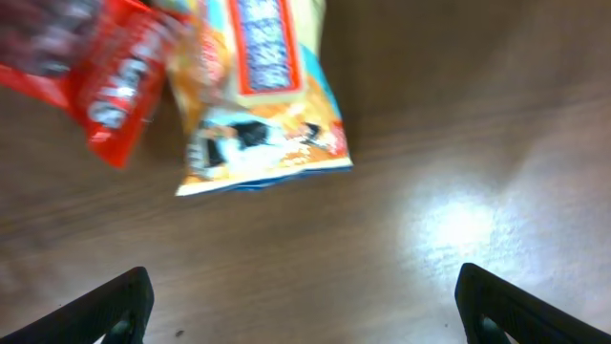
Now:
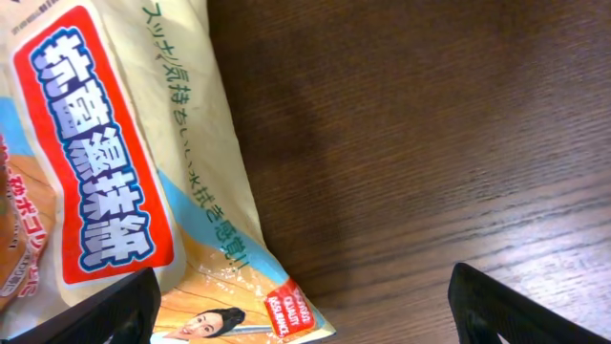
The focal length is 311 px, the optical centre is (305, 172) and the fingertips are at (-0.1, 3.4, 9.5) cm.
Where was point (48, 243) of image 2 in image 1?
[224, 77]
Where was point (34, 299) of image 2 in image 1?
[219, 103]
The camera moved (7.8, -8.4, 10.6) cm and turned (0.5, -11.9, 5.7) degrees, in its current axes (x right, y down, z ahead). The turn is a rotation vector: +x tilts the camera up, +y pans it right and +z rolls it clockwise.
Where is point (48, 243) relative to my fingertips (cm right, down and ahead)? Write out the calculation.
Match in image 1: (224, 77)
Lens distortion: small
With the camera's turn undone = (224, 77) rotated by (-0.5, 11.9, -5.7) degrees = (282, 88)
Disparity in x = 282 - 48 = 234 px
Pixels from centre = 282 - 305 = -23 px
Depth = (focal length * move right - pixels from centre * move ahead) / disparity = (311 * 7.8 - (-23) * 10.6) / 234 = (2425.8 - (-243.8)) / 234 = 2669.6 / 234 = 11.4 cm
Right of the camera ≈ -9.6 cm
Down from the camera ≈ 2.6 cm
Offset = (right, down, depth) - fingertips = (-9.6, 2.6, 11.4) - (-0.1, 3.4, 9.5) = (-9.5, -0.8, 1.9) cm
Between the fingers? no
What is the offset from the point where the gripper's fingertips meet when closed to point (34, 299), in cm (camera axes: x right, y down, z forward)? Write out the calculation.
Match in image 1: (219, 103)
Lens distortion: small
With the camera's turn undone = (219, 103) rotated by (-0.5, 11.9, -5.7) degrees = (280, 114)
Disparity in x = 280 - 34 = 246 px
Pixels from centre = 280 - 305 = -25 px
Depth = (focal length * move right - pixels from centre * move ahead) / disparity = (311 * 7.8 - (-25) * 10.6) / 246 = (2425.8 - (-265)) / 246 = 2690.8 / 246 = 10.9 cm
Right of the camera = (x - centre x) * depth / focal length = (34 - 305) * 10.9 / 311 = -9.5 cm
Down from the camera = (y - centre y) * depth / focal length = (299 - 172) * 10.9 / 311 = 4.5 cm
Offset = (right, down, depth) - fingertips = (-9.5, 4.5, 10.9) - (-0.1, 3.4, 9.5) = (-9.4, 1.1, 1.4) cm
Between the fingers? no
